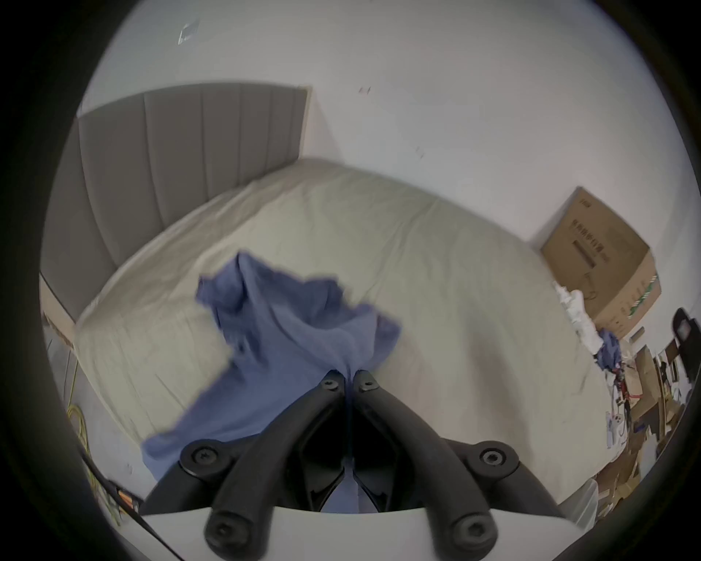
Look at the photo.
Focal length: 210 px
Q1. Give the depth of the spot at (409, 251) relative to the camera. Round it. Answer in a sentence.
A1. The spot at (409, 251) lies at roughly 0.49 meters from the camera.

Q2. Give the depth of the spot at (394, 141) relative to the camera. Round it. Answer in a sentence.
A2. The spot at (394, 141) lies at roughly 0.83 meters from the camera.

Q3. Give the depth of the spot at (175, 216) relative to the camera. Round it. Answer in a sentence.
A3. The spot at (175, 216) lies at roughly 0.39 meters from the camera.

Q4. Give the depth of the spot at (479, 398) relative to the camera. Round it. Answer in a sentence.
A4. The spot at (479, 398) lies at roughly 0.26 meters from the camera.

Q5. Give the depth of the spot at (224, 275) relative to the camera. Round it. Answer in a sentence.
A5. The spot at (224, 275) lies at roughly 0.28 meters from the camera.

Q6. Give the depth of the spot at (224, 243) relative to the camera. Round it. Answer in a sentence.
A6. The spot at (224, 243) lies at roughly 0.38 meters from the camera.

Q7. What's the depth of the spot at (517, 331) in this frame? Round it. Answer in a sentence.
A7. The spot at (517, 331) appears at a camera distance of 0.39 meters.

